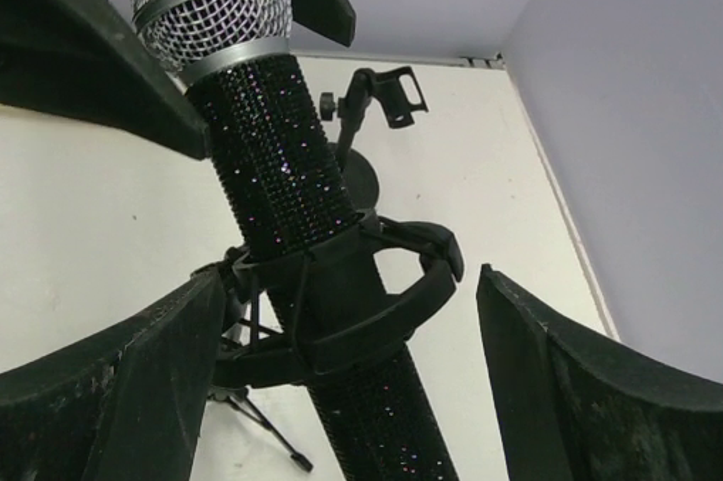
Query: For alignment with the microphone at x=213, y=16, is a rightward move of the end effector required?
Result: No.
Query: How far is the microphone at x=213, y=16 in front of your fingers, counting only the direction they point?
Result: 67 mm.
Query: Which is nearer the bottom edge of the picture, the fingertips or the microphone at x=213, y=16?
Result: The fingertips.
